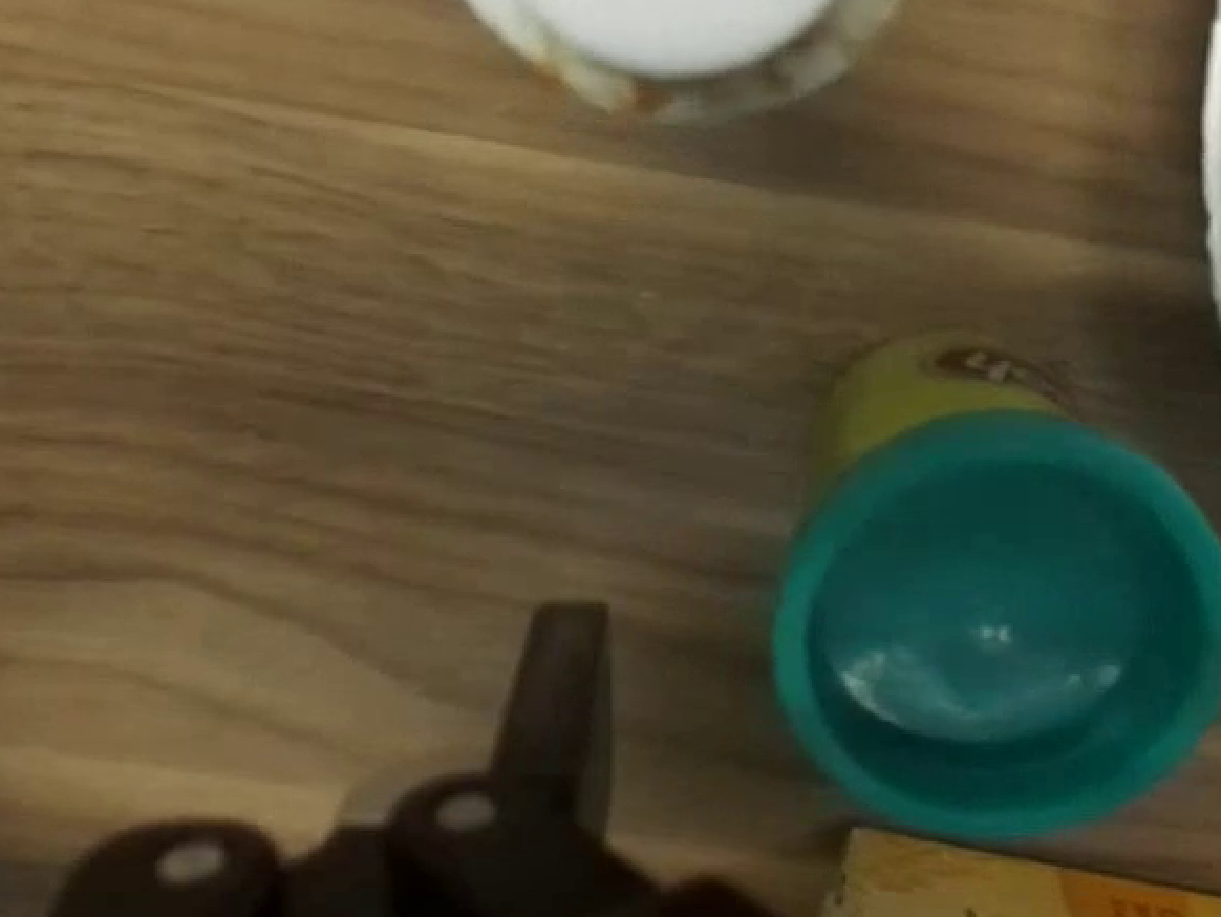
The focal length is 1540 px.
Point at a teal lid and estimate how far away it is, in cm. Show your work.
Pixel: (1003, 613)
Edge pixels: (843, 785), (1160, 468)
Size in the image = √((1160 - 843)² + (785 - 468)²) = 448 px
True size ≈ 4.9 cm
Depth = focal length · true size / size in the image = 1540 · 4.9 / 448 = 16.8 cm
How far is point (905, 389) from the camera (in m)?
0.185
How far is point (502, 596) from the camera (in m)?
0.228
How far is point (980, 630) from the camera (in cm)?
17.4
